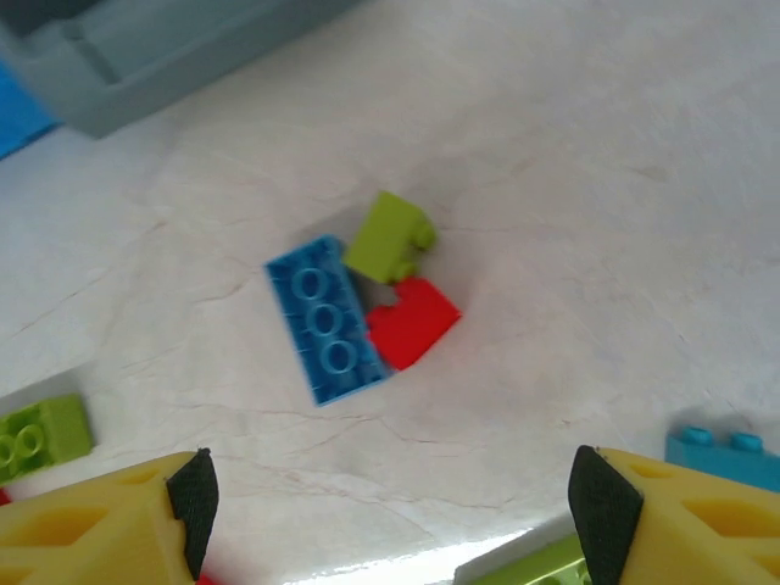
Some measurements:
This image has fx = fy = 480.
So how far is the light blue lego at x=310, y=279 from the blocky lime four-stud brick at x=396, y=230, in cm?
Close to 4.4 centimetres.
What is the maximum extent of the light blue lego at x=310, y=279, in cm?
Around 6.2 centimetres long.
